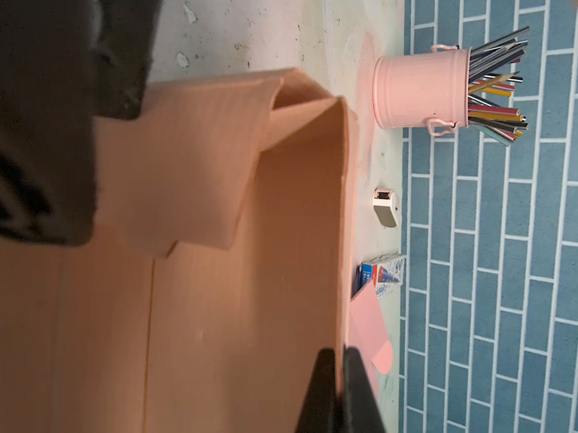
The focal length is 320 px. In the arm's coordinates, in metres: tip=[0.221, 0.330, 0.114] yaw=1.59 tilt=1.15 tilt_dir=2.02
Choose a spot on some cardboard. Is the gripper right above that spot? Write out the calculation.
Cardboard: at (3, 318)
Going straight down, the gripper lands at: (115, 297)
Gap right in the image: about -0.036 m
Gap up in the image: about 0.008 m (measured parallel to the ground, though from here the point appears below the landing spot)
Image right, in the arm's axes = (cos(yaw), sin(yaw)) = (cos(1.59), sin(1.59)) = (-0.019, 1.000)
Image up, in the arm's axes = (-sin(yaw), cos(yaw)) = (-1.000, -0.019)
Move = gap right * image right + gap up * image up = -0.036 * (-0.019, 1.000) + 0.008 * (-1.000, -0.019) = (-0.007, -0.036) m
Goal = tip + move = (0.221, 0.330) + (-0.007, -0.036) = (0.214, 0.294) m
Distance to move = sqrt((-0.007)^2 + (-0.036)^2) = 0.037 m
Lined up (within 0.02 m)? 0.037 >= 0.02, so no
